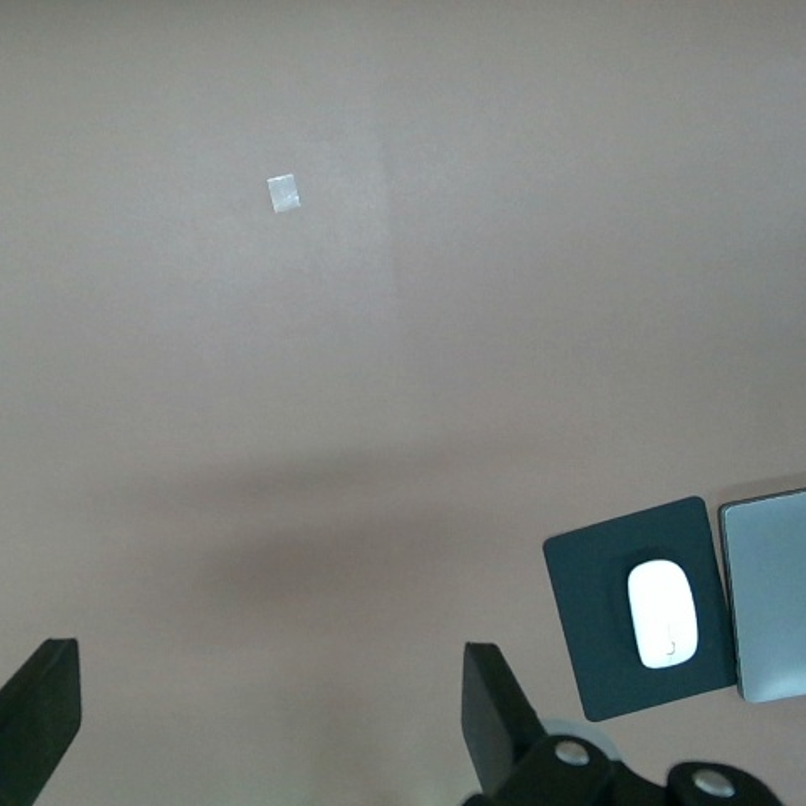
As far as I can tell, the mouse is 62.1 cm from the camera.
To grasp the mouse, the gripper must open about 6.0 cm.
